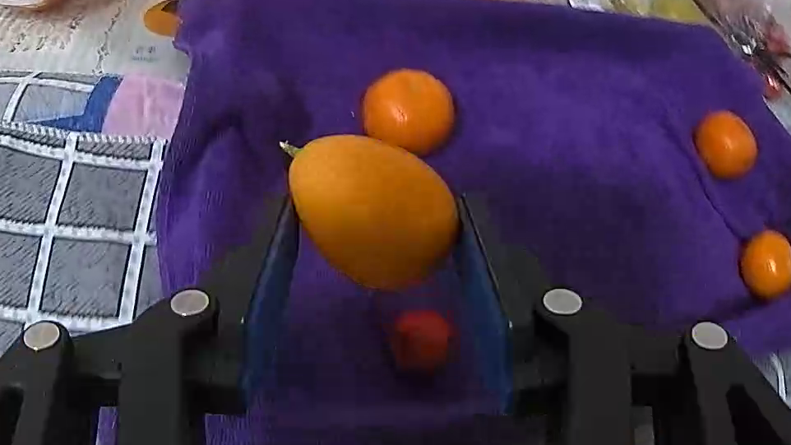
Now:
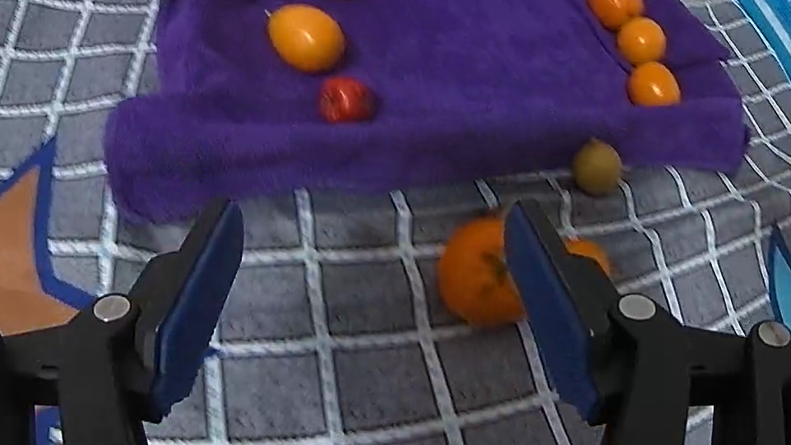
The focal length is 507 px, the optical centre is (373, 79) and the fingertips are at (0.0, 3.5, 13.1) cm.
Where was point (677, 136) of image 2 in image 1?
[787, 325]
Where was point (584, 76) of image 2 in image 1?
[692, 248]
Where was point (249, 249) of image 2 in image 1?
out of view
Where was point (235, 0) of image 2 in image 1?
[266, 170]
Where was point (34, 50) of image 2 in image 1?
[2, 216]
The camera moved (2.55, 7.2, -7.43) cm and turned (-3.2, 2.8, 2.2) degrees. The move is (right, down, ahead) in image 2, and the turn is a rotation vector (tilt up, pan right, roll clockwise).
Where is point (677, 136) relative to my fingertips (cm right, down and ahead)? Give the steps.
Match in image 1: (787, 325)
Lens distortion: too large to triangulate
Depth by eye ≈ 25.6 cm
Right of the camera ≈ 17.7 cm
Down from the camera ≈ 3.3 cm
Offset = (right, down, depth) - fingertips = (17.7, 3.3, 25.6) - (0.0, 3.5, 13.1) = (17.7, -0.2, 12.5) cm
Between the fingers? no
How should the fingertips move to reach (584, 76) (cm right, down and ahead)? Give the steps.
Match in image 1: (692, 248)
Lens distortion: too large to triangulate
Depth by eye ≈ 29.9 cm
Right of the camera ≈ 13.2 cm
Down from the camera ≈ -0.2 cm
Offset = (right, down, depth) - fingertips = (13.2, -0.2, 29.9) - (0.0, 3.5, 13.1) = (13.2, -3.7, 16.8) cm
Between the fingers? no
